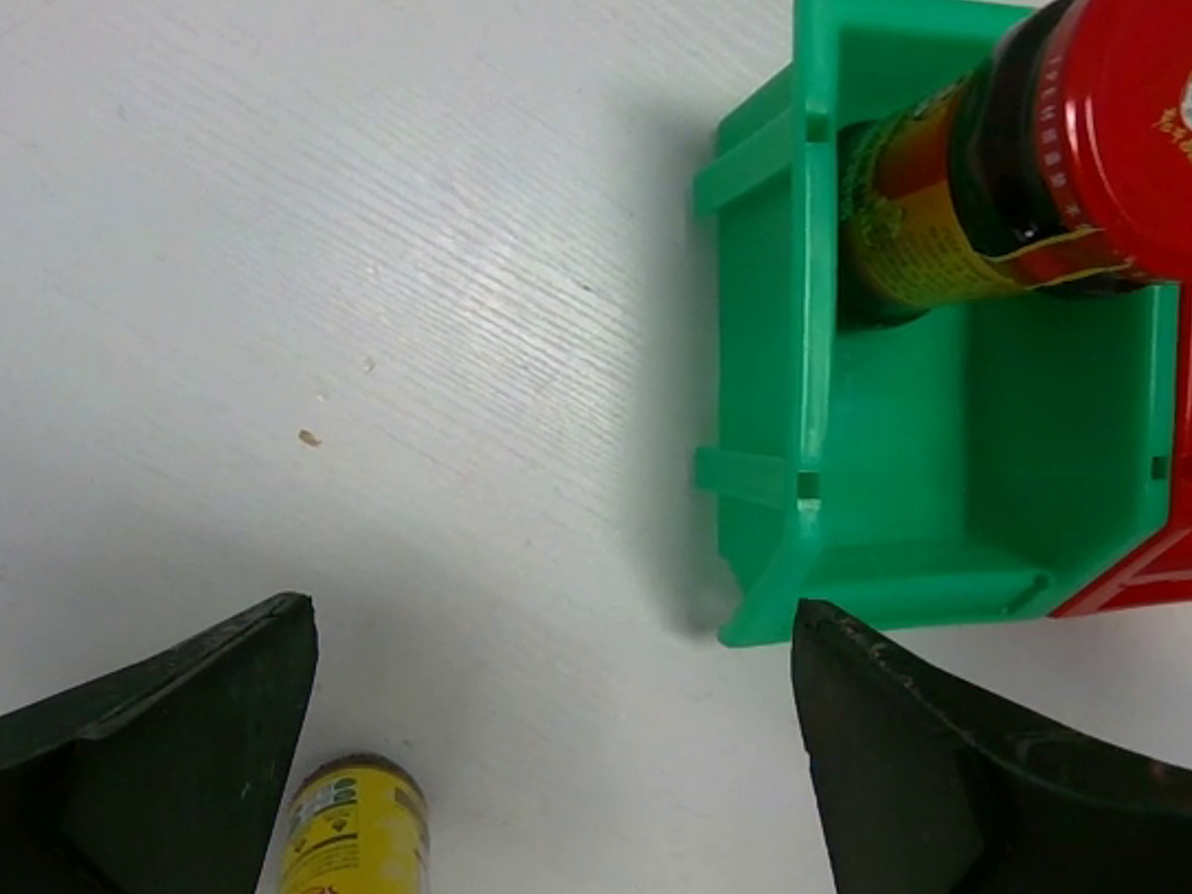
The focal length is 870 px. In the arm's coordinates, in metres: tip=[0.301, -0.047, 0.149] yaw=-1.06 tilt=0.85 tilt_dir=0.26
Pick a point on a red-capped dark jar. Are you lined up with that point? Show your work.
Red-capped dark jar: at (1116, 152)
Going straight down, the gripper lands at: (453, 543)
Error right in the picture ≈ 0.110 m
Error up in the picture ≈ 0.086 m
Picture right, in the arm's axes = (cos(yaw), sin(yaw)) = (cos(-1.06), sin(-1.06)) = (0.489, -0.872)
Picture up, in the arm's axes = (-sin(yaw), cos(yaw)) = (0.872, 0.489)
Move = error right × picture right + error up × picture up = 0.110 × (0.489, -0.872) + 0.086 × (0.872, 0.489) = (0.129, -0.054) m
New position = tip + move = (0.301, -0.047) + (0.129, -0.054) = (0.430, -0.101) m
Distance to move = √(0.129² + (-0.054)²) = 0.140 m
Lined up (within 0.02 m)? 0.140 ≥ 0.02, so no
